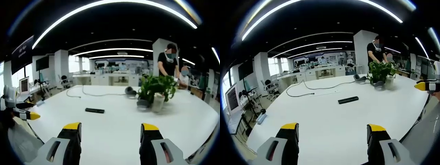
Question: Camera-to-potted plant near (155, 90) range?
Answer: approx. 18.6 in

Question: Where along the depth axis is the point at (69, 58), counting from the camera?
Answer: approx. 167.2 in

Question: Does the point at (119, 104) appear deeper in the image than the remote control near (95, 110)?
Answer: yes

